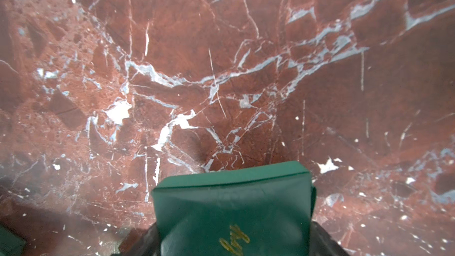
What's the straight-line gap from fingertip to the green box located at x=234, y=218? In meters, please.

0.016

